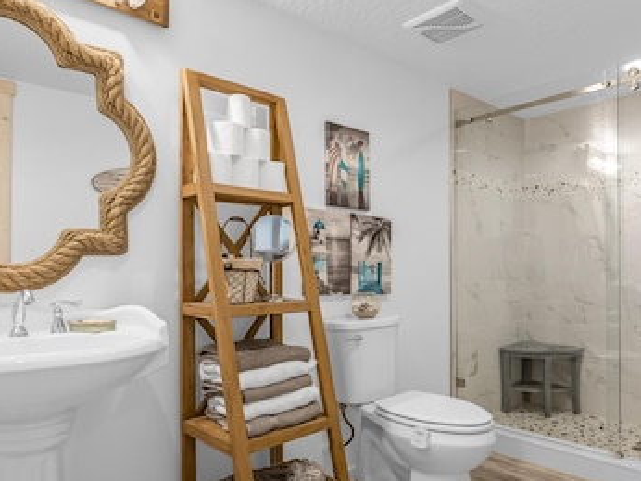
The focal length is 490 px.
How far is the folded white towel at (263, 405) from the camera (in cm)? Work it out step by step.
Opposite edges: (206, 410), (319, 398)
Physical span ~ 38.5 cm
Apparent span = sqrt((319 - 206)**2 + (410 - 398)**2) = 114 px
Depth = focal length * physical span / apparent span = 490 * 38.5 / 114 = 165.5 cm
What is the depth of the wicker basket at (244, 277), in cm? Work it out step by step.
Opposite edges: (242, 257), (242, 303)
Physical span ~ 15.9 cm
Apparent span = 303 - 257 = 46 px
Depth = focal length * physical span / apparent span = 490 * 15.9 / 46 = 169.4 cm
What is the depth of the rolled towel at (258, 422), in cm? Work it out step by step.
Opposite edges: (211, 419), (322, 407)
Physical span ~ 37.4 cm
Apparent span = sqrt((322 - 211)**2 + (419 - 407)**2) = 112 px
Depth = focal length * physical span / apparent span = 490 * 37.4 / 112 = 163.6 cm
